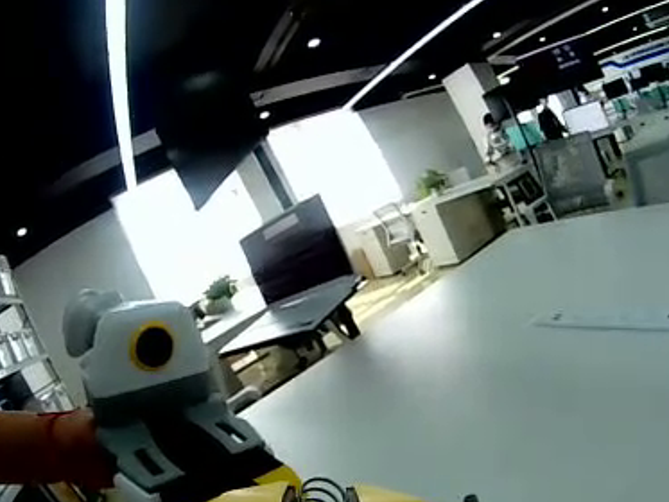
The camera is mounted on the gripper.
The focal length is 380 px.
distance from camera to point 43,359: 248.7 cm
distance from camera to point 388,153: 542.2 cm
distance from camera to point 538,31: 476.6 cm
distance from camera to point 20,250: 326.7 cm
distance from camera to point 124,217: 386.1 cm
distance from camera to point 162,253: 396.6 cm
